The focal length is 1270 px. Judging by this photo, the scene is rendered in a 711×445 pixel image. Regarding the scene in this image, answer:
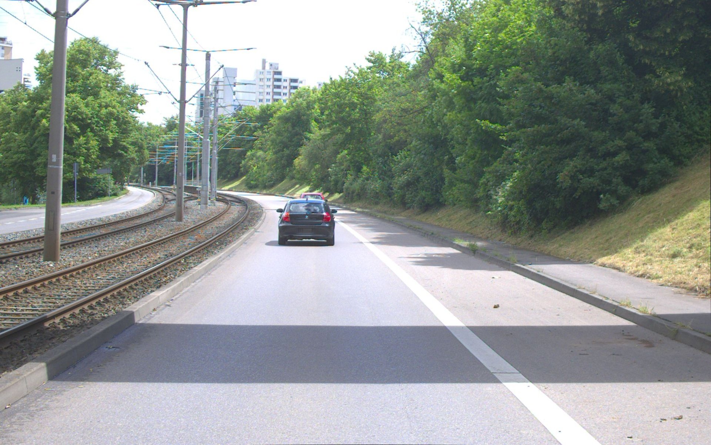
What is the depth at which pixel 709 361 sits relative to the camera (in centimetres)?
1266

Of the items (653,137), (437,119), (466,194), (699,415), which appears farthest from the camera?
(437,119)

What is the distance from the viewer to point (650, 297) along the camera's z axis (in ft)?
62.4

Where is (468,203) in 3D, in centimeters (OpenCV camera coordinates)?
(479, -59, 5283)

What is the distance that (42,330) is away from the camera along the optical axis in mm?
14622

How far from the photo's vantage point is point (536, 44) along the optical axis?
34435 millimetres

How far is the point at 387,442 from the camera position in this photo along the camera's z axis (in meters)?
8.27

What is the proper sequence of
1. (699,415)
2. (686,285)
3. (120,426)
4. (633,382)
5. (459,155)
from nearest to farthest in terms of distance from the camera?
(120,426) < (699,415) < (633,382) < (686,285) < (459,155)

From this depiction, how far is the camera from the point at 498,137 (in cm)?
4389

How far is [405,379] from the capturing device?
11.1 m

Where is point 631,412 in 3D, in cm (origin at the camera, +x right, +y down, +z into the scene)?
(208, 145, 950)

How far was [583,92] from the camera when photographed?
31043 mm

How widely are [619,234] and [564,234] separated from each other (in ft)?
16.2

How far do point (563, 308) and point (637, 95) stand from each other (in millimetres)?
14271

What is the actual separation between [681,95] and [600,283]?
37.3ft

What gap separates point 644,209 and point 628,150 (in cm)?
150

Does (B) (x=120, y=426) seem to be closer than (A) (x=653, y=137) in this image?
Yes

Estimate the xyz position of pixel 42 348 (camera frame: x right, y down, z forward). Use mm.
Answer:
(-3310, 1376, 13496)

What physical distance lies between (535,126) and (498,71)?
9.40 m

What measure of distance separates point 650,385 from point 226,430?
4147 mm

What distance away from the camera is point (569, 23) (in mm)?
35327

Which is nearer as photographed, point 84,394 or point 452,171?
point 84,394

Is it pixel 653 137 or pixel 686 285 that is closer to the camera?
pixel 686 285
